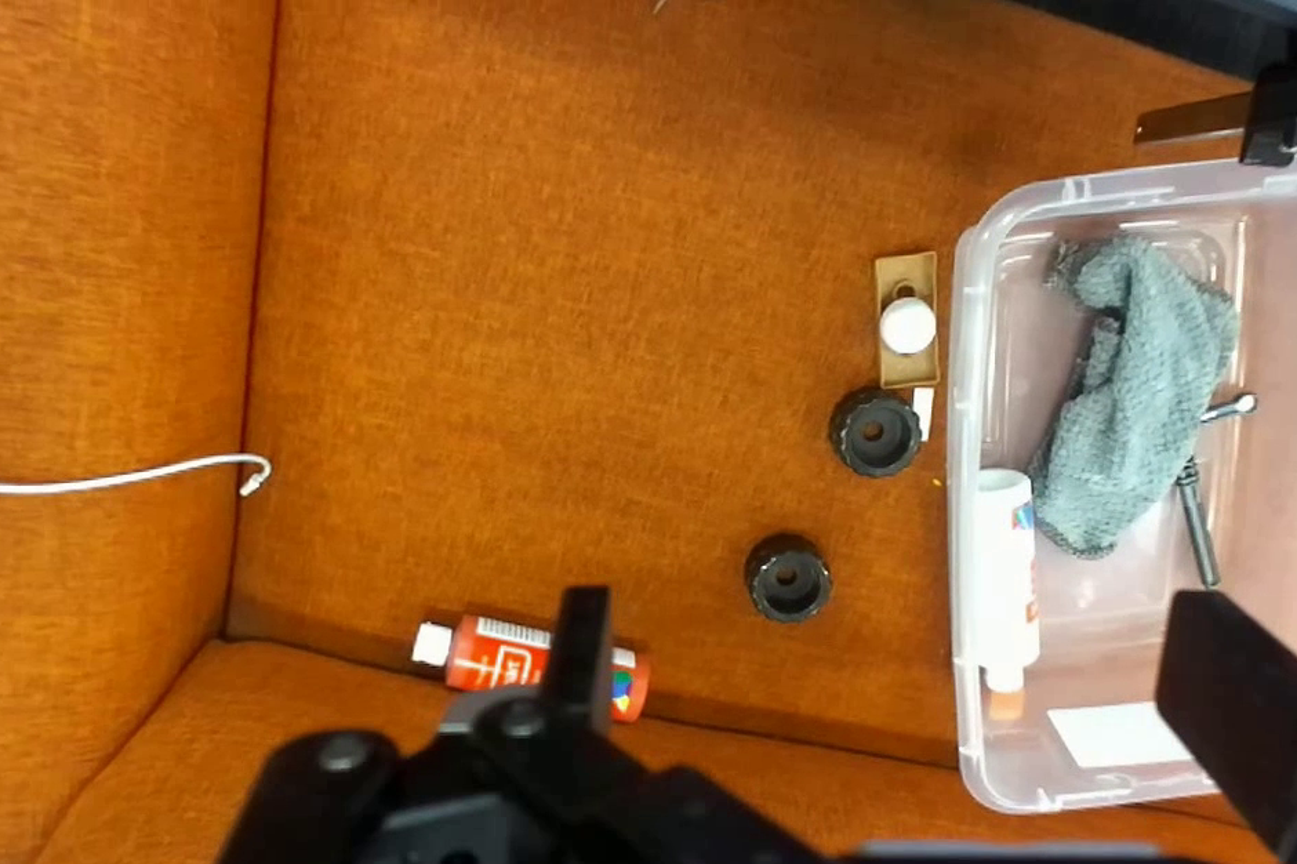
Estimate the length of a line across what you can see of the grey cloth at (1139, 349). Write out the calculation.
Actual size: about 20.4 cm
Edges: (1117, 541), (1151, 246)
Size in the image = sqrt((1151 - 1117)^2 + (541 - 246)^2) = 297 px
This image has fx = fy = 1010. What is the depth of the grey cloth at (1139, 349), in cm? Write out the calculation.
Depth = focal length * actual size / size in the image = 1010 * 20.4 / 297 = 69.4 cm
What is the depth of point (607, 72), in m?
0.635
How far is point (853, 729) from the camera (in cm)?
80.4
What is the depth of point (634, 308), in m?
0.684
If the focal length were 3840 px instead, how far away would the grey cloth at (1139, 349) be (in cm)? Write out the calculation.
Depth = focal length * actual size / size in the image = 3840 * 20.4 / 297 = 263.8 cm
